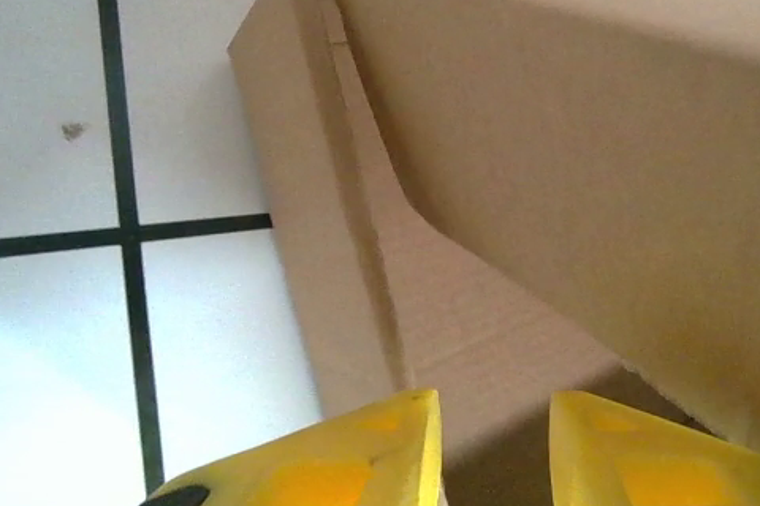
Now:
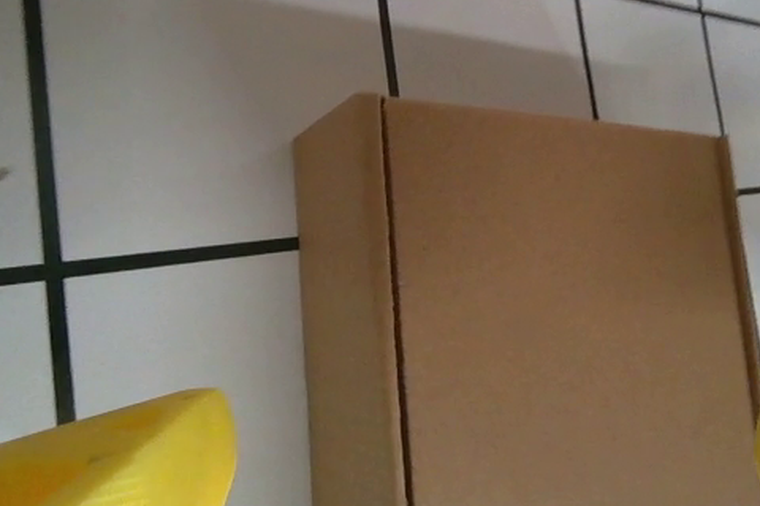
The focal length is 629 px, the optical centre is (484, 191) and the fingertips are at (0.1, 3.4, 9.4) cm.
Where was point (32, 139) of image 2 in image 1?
[105, 93]
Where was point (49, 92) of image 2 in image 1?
[122, 43]
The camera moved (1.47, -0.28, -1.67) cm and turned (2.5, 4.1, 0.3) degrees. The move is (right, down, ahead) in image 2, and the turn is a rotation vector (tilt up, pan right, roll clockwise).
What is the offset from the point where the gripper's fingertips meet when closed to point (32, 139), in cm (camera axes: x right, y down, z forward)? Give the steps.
In image 1: (105, 93)
Lens distortion: small
With the camera's turn undone = (105, 93) rotated by (-2.5, -4.1, -0.3) degrees = (43, 119)
Shift in y = 119 - 139 = -20 px
Pixels from centre = 119 - 191 = -72 px
Depth = (focal length * move down - pixels from centre * move ahead) / shift = (629 * (-0.28) - (-72) * (-1.67)) / (-20) = (-176.12 - 120.24) / (-20) = -296.36 / (-20) = 14.8 cm
Right of the camera: about -10.8 cm
Down from the camera: about -1.2 cm
From the fingertips = (right, down, depth) - fingertips = (-10.8, -1.2, 14.8) - (0.1, 3.4, 9.4) = (-10.9, -4.6, 5.4) cm
Between the fingers? no
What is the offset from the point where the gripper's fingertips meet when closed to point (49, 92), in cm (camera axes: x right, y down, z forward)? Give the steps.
In image 1: (122, 43)
Lens distortion: small
With the camera's turn undone = (122, 43) rotated by (-2.5, -4.1, -0.3) degrees = (62, 68)
Shift in y = 68 - 92 = -24 px
Pixels from centre = 68 - 191 = -123 px
Depth = (focal length * move down - pixels from centre * move ahead) / shift = (629 * (-0.28) - (-123) * (-1.67)) / (-24) = (-176.12 - 205.41) / (-24) = -381.53 / (-24) = 15.9 cm
Right of the camera: about -11.2 cm
Down from the camera: about -2.5 cm
From the fingertips = (right, down, depth) - fingertips = (-11.2, -2.5, 15.9) - (0.1, 3.4, 9.4) = (-11.3, -5.9, 6.5) cm
Between the fingers? no
